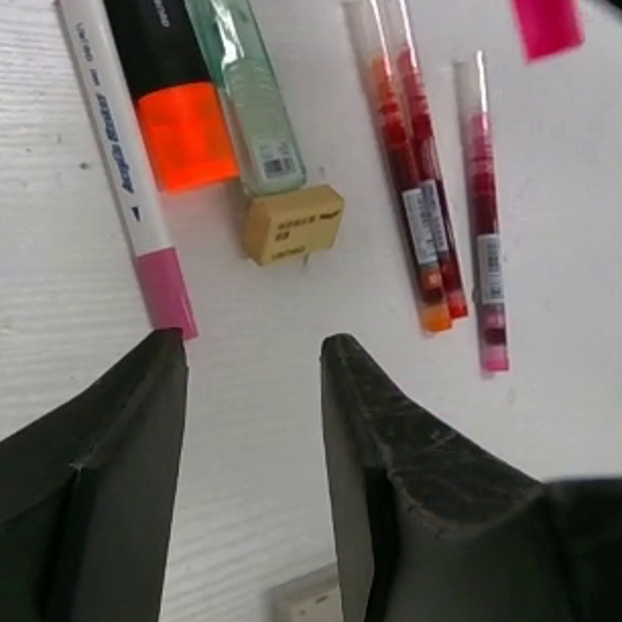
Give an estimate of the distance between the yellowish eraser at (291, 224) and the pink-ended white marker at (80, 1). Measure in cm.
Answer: 9.8 cm
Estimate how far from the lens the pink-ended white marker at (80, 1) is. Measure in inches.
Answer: 9.7 in
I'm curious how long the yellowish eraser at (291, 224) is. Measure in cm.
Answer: 3.5 cm
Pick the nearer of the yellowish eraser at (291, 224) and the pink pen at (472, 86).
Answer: the yellowish eraser
